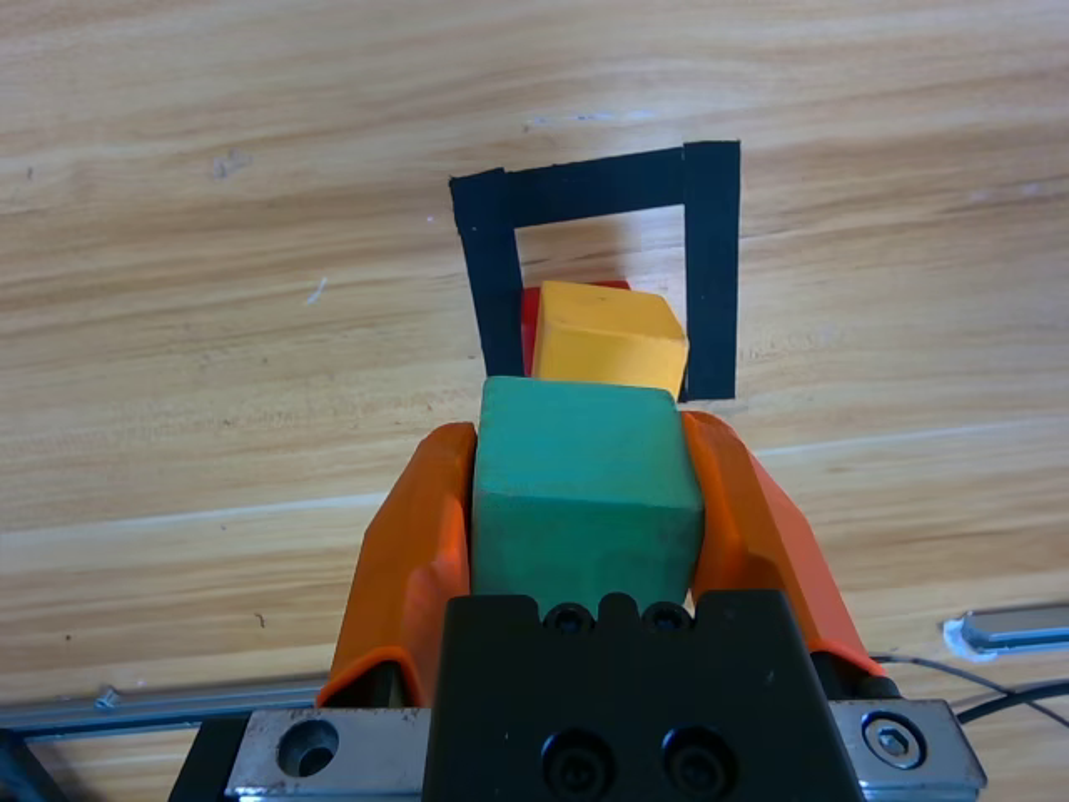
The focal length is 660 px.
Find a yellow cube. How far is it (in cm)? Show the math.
Position in the image: (603, 335)
Edge pixels: (538, 327), (686, 348)
Size in pixels = √((686 − 538)² + (348 − 327)²) = 149 px
Physical size ≈ 4.0 cm
Distance from the camera = focal length × physical size ÷ size in pixels = 660 × 4.0 ÷ 149 = 17.7 cm
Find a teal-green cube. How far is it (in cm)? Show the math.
Position in the image: (588, 508)
Edge pixels: (473, 494), (702, 500)
Size in pixels = √((702 − 473)² + (500 − 494)²) = 229 px
Physical size ≈ 4.0 cm
Distance from the camera = focal length × physical size ÷ size in pixels = 660 × 4.0 ÷ 229 = 11.5 cm
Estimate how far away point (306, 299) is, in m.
0.254
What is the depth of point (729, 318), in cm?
25.8
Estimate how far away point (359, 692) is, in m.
0.083
